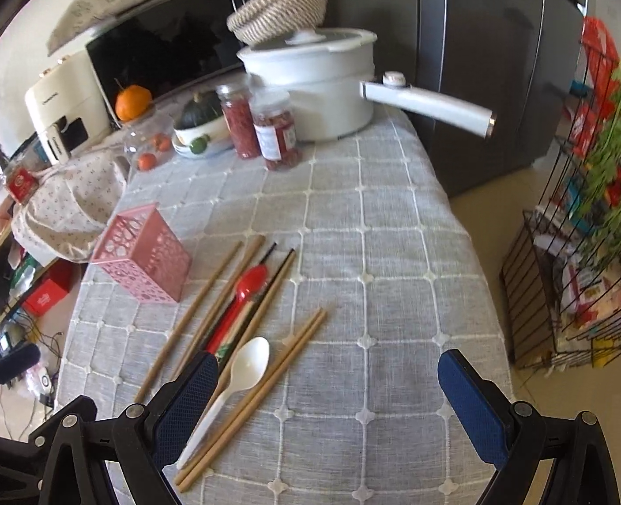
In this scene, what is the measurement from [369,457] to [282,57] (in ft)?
1.564

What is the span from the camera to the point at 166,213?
404mm

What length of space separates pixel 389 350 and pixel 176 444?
20.5 centimetres

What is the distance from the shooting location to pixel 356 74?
0.352 metres

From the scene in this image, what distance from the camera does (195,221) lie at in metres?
0.379

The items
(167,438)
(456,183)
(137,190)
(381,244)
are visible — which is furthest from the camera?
(456,183)

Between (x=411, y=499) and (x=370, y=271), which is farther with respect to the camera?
(x=370, y=271)

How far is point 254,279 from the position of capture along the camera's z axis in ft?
0.957

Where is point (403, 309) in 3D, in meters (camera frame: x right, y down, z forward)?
(0.092, 0.055, 0.253)

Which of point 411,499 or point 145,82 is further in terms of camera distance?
point 145,82

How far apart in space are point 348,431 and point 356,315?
11.1 centimetres

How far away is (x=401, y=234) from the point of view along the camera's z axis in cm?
30.9

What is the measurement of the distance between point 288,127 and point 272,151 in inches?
1.77

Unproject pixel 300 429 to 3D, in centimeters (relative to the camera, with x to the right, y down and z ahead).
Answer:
(-1.1, 15.1, 19.8)

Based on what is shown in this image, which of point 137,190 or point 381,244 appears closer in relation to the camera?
point 381,244

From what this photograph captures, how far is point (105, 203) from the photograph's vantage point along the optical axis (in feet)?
1.933

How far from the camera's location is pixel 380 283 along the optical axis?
275 mm

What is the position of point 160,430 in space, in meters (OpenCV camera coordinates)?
(-0.046, 0.051, 0.058)

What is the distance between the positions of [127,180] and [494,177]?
1.123 meters

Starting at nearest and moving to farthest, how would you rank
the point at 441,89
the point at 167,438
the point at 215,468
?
1. the point at 167,438
2. the point at 215,468
3. the point at 441,89

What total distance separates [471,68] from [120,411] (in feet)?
2.656

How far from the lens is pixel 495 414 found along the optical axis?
55 millimetres

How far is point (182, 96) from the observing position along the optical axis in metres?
0.532
